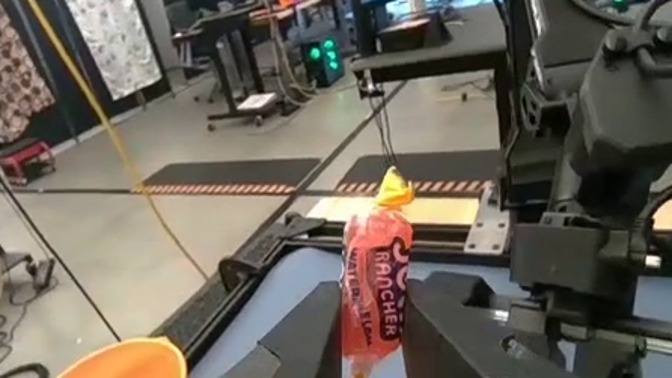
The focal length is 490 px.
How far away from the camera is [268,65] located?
5.552 meters

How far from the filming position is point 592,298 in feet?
0.889

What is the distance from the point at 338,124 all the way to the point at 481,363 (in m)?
4.323

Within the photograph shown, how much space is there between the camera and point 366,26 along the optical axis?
49.91 inches

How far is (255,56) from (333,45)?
0.892m

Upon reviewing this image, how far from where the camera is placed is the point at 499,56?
1.131m

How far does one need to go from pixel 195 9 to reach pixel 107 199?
193.5 cm

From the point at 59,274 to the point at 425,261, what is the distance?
2773 mm

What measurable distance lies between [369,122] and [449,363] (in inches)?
164.96

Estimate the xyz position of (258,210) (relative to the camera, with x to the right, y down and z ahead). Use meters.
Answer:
(-0.497, 0.137, 3.102)

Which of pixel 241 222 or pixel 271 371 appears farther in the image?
pixel 241 222

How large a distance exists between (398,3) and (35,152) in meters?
4.476

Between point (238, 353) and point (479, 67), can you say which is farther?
point (479, 67)

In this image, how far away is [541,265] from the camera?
26.0 centimetres

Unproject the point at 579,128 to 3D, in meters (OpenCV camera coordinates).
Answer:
(0.134, -0.033, 0.275)

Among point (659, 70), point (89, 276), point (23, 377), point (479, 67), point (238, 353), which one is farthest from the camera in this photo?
point (89, 276)

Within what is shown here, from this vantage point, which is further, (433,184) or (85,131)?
(85,131)

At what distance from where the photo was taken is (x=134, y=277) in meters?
2.630

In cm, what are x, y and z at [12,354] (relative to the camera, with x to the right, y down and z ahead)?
(-150.6, 76.9, 215.9)

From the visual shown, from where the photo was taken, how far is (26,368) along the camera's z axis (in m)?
2.037

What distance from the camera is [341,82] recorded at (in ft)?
18.453

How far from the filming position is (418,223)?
762 millimetres

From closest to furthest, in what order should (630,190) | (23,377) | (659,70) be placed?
(659,70) < (630,190) < (23,377)
